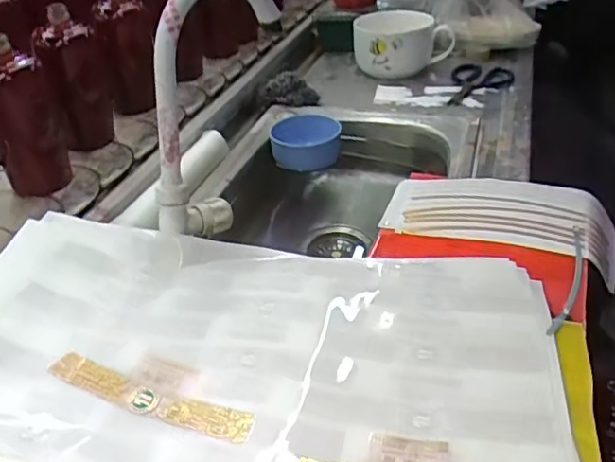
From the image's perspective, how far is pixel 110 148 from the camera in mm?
835

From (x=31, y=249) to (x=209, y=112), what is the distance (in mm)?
383

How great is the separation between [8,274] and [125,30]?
446mm

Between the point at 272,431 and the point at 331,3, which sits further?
the point at 331,3

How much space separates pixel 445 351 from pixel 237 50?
2.573ft

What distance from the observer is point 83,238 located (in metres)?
0.624

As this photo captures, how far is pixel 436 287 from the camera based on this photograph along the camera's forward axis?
0.569 metres

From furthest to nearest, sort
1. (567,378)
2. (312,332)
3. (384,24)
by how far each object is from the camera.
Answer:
(384,24) > (312,332) > (567,378)

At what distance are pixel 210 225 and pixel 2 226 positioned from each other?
0.259 metres

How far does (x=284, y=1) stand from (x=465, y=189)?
89.7 centimetres

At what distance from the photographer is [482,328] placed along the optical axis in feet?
1.706

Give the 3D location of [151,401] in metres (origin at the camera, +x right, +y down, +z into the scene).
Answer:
(-0.127, 0.140, 0.475)

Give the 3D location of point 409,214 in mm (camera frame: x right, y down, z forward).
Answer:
(120, -20, 686)

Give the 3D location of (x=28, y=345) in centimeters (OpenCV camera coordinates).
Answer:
(-25.1, 10.3, 52.2)

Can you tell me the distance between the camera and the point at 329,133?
0.899 m

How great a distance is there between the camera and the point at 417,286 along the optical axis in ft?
1.867

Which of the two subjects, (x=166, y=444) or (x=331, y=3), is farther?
(x=331, y=3)

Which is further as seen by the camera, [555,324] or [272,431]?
[555,324]

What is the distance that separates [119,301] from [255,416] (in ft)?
0.649

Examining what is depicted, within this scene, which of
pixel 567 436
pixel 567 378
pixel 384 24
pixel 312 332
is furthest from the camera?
pixel 384 24

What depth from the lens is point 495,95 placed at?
103.2 centimetres

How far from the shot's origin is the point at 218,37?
3.511 feet

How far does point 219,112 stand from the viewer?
88.2 cm
